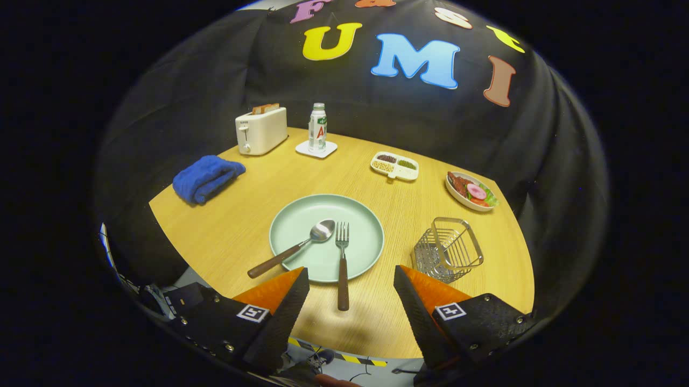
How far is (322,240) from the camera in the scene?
0.290 metres

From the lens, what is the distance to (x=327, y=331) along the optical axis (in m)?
0.169

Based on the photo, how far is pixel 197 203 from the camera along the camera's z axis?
1.036ft
